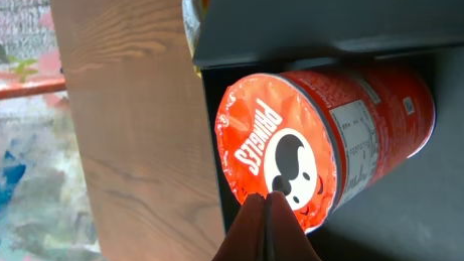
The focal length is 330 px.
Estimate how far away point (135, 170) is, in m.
0.533
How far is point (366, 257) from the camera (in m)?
0.232
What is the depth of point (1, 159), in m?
0.889
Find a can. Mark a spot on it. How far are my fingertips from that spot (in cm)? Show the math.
Where the fingertips would meet: at (260, 217), depth: about 9.5 cm
Can: at (318, 128), depth: about 12.1 cm
Ahead = object depth - fingertip depth = 12.1 - 9.5 = 2.6 cm
Right of the fingertips: about 2.2 cm
Down from the fingertips: about -2.3 cm
Straight-line distance = sqrt(ahead^2 + right^2 + down^2) = sqrt(2.6^2 + 2.2^2 + (-2.3)^2) = 4.1 cm
